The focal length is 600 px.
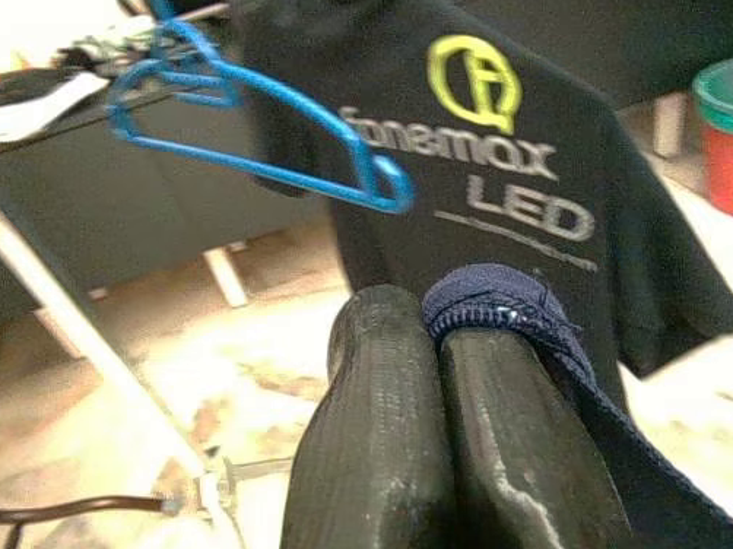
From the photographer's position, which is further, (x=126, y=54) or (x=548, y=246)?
(x=126, y=54)

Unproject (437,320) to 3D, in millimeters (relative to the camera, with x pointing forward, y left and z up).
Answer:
(80, -10, -6)

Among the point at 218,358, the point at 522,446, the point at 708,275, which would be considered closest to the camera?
the point at 522,446

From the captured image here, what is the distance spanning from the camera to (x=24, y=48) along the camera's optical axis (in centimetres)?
131.9

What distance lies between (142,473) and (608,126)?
0.999 meters

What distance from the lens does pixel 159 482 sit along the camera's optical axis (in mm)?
1034

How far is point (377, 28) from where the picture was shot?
0.390 meters

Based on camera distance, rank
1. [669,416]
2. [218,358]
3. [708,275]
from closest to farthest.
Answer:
[708,275] → [669,416] → [218,358]

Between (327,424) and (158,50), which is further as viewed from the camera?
(158,50)

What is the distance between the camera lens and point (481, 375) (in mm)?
68

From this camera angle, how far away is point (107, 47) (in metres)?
1.183

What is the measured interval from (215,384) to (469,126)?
90.1cm

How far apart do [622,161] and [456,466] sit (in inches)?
12.63

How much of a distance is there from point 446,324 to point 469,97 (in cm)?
32.5

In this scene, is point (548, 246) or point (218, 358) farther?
point (218, 358)

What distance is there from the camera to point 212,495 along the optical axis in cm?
68.8

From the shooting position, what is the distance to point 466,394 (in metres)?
0.067

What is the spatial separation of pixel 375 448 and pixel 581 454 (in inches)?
0.84

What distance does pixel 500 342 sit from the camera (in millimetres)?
73

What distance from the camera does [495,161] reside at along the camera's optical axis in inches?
15.36

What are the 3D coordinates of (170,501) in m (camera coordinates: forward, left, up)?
(0.995, 0.324, -0.375)

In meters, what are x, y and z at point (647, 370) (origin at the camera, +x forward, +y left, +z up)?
(0.427, -0.206, -0.070)
